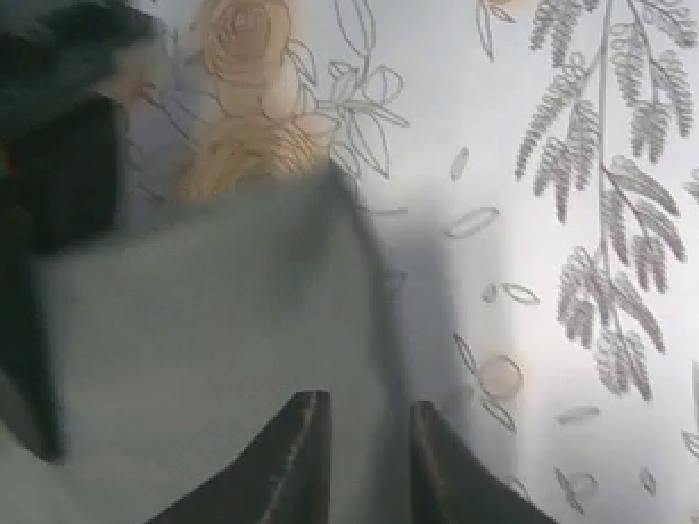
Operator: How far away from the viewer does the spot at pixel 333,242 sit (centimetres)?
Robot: 20.0 centimetres
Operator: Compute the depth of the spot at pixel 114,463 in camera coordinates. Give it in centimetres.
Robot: 20.9 centimetres
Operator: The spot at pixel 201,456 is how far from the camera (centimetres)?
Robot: 20.3 centimetres
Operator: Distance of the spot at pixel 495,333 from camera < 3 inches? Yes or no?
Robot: no
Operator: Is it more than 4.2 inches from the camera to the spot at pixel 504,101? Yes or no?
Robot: yes
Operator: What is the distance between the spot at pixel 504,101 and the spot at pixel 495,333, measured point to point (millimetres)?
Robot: 51 millimetres
